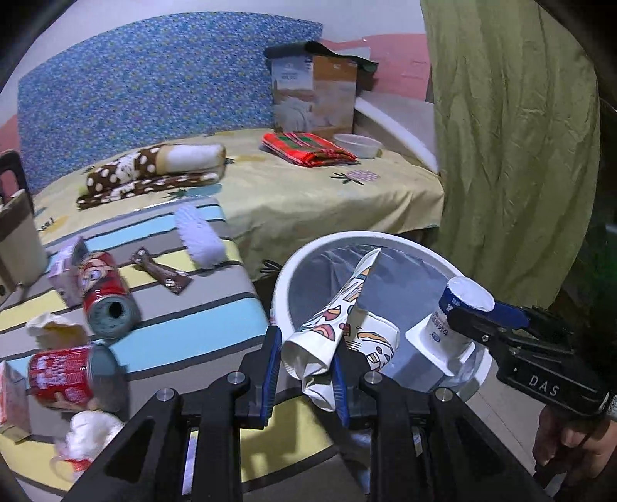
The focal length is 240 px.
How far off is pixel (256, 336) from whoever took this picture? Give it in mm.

187 millimetres

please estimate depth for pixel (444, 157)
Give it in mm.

729 millimetres

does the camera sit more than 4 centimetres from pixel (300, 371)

Yes

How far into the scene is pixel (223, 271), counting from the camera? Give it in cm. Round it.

24 centimetres

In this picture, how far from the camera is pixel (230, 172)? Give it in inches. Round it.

26 inches

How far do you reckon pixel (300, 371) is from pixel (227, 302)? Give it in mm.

127 millimetres

